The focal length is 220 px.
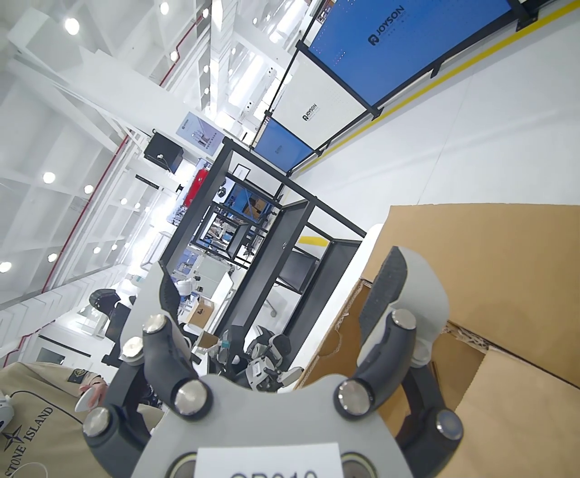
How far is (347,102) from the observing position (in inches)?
96.99

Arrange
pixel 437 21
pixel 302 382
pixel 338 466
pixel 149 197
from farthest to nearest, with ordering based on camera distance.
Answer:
pixel 149 197, pixel 437 21, pixel 302 382, pixel 338 466

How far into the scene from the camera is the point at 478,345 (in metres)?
0.177

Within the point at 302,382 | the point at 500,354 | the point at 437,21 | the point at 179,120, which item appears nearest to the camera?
the point at 500,354

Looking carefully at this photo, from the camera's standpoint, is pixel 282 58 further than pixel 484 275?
Yes

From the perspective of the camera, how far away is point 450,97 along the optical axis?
1.490 m

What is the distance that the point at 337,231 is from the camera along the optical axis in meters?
1.921

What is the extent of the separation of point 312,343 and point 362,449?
24.47 inches

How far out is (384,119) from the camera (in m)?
2.282

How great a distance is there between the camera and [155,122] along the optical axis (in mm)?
3688

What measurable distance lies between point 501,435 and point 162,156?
4.764 m

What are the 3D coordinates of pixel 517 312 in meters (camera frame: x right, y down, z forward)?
(0.183, 0.054, 0.154)

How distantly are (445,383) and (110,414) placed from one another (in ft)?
1.330

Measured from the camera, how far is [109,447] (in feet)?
0.193

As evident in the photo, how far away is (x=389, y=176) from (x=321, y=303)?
1262 mm

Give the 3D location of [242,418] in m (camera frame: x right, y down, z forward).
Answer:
(-0.010, 0.047, 0.057)

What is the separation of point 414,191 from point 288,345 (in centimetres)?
134.7

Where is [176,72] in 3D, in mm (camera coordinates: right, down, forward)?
(-1985, -3235, 3961)

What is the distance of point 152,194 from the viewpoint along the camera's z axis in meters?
5.124

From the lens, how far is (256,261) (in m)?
1.018

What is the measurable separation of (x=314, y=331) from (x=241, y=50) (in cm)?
596.0

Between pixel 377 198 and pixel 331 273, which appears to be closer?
pixel 331 273

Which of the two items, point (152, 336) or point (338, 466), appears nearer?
point (338, 466)
